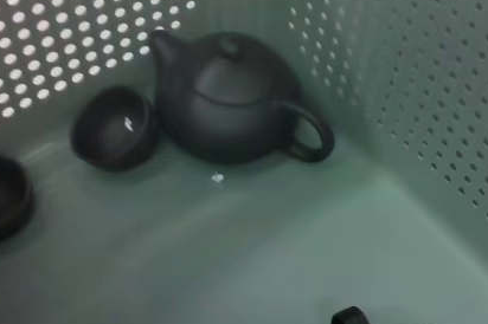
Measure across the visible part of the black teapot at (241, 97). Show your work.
Actual span ≈ 7.5 cm
Edges: (241, 34), (241, 163)
Span in the image = 163 − 34 = 129 px
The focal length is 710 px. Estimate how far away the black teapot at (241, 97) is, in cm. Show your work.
Distance from the camera = focal length × actual span ÷ span in the image = 710 × 7.5 ÷ 129 = 41.3 cm
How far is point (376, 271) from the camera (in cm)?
39.6
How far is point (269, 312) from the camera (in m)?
0.370
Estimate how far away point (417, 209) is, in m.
0.425
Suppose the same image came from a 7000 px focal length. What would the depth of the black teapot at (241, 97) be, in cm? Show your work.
Distance from the camera = focal length × actual span ÷ span in the image = 7000 × 7.5 ÷ 129 = 407.0 cm
